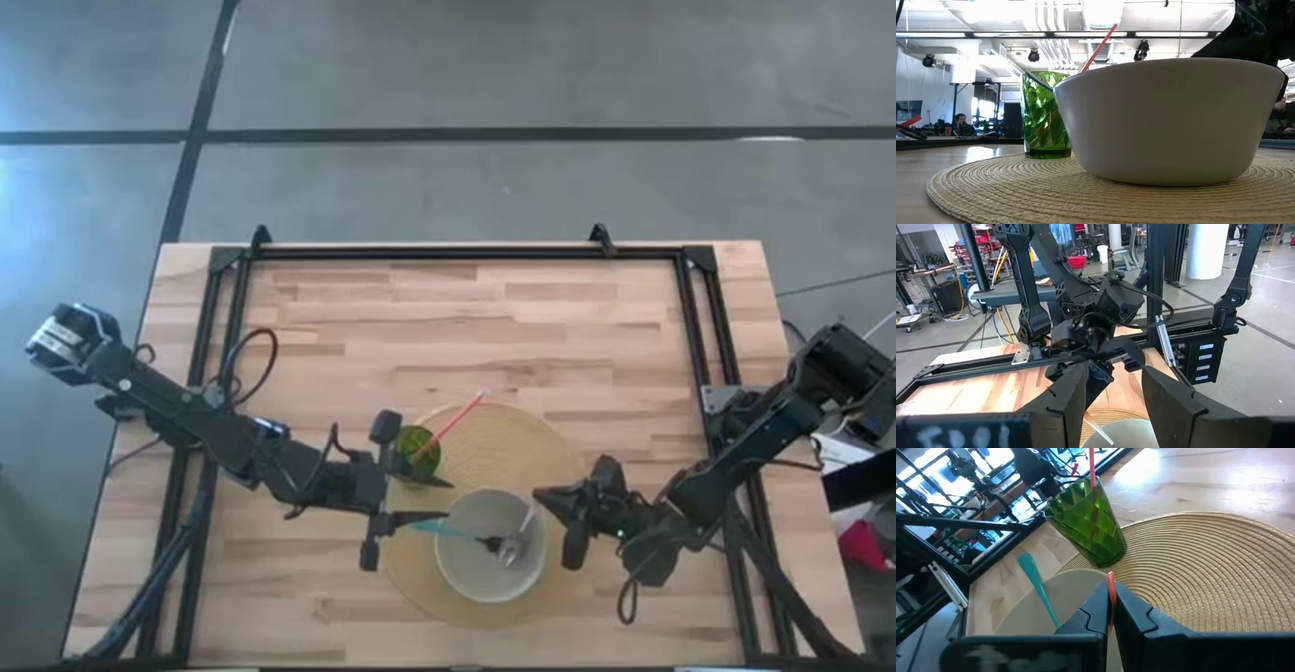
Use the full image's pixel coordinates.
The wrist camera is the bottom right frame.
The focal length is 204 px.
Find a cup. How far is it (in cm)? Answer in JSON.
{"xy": [1085, 519], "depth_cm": 24.2}
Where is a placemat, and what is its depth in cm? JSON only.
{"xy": [1195, 566], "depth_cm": 23.0}
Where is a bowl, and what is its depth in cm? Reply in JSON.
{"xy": [1077, 594], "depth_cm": 24.3}
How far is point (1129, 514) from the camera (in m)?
0.39
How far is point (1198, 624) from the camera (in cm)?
18.7
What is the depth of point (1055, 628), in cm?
26.2
